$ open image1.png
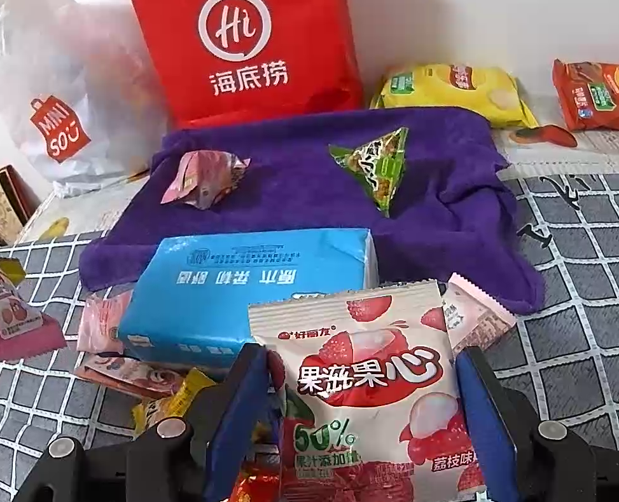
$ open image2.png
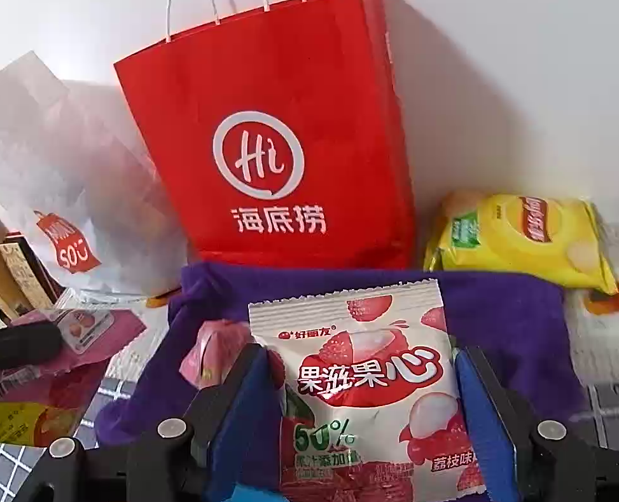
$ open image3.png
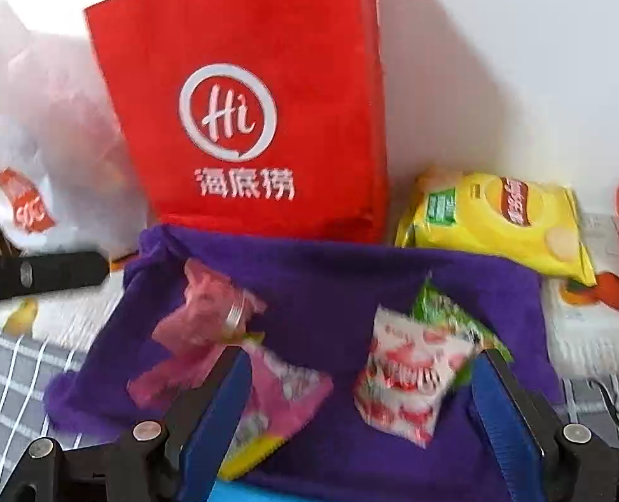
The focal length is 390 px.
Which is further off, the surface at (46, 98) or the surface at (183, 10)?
The surface at (46, 98)
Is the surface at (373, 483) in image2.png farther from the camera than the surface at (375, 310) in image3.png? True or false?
False
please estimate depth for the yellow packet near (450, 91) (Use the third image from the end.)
39.5 centimetres
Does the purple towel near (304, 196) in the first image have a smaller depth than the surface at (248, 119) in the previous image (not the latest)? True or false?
False
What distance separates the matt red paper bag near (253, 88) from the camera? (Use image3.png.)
26.6 centimetres
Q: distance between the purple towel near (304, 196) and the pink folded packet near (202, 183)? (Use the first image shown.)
9.6 centimetres
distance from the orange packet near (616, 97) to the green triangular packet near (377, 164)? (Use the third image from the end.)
33.5 centimetres
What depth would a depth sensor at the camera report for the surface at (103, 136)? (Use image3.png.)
36.1 centimetres
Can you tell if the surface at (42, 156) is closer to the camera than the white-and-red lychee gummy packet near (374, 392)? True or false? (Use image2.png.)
False
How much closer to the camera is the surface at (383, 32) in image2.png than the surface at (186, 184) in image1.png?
6.5 centimetres
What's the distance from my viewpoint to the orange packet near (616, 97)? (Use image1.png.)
34.2 centimetres
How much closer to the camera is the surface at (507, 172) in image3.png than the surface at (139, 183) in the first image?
10.2 centimetres
